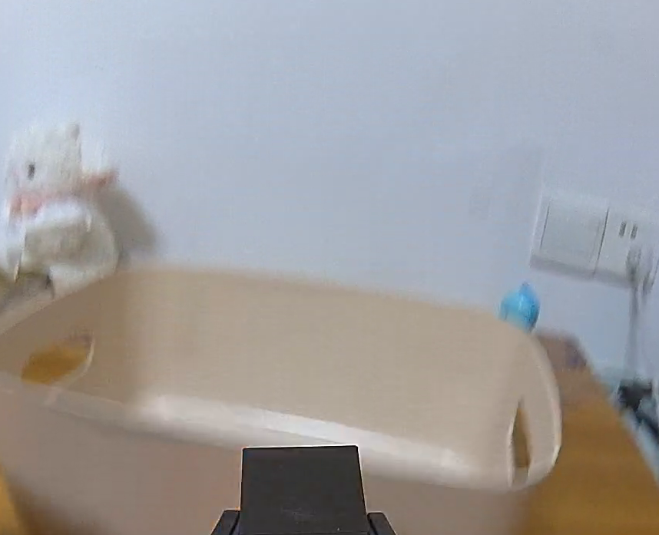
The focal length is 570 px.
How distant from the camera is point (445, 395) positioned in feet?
1.30

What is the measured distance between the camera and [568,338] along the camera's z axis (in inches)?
27.36

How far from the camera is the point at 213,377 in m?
0.43

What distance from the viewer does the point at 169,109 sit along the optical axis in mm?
682

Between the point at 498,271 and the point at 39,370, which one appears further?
the point at 498,271

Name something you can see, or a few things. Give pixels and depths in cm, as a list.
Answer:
- small black box (302, 516): 11.9 cm

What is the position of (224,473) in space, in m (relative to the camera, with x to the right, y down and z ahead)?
(-0.041, 0.080, 0.210)

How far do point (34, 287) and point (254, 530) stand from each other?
548 mm

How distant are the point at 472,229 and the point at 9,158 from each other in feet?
1.86

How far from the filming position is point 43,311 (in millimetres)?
334

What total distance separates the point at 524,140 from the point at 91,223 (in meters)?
0.52

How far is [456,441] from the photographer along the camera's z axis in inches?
15.50

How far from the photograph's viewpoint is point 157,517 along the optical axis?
0.23m

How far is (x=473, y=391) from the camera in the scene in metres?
0.38

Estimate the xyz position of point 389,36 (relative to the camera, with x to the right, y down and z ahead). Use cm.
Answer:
(7.1, -27.5, 63.5)

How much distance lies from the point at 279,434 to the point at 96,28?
56.9 centimetres

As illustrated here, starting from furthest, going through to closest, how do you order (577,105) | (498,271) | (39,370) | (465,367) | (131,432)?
1. (498,271)
2. (577,105)
3. (39,370)
4. (465,367)
5. (131,432)

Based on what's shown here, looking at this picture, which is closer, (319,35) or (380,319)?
(380,319)
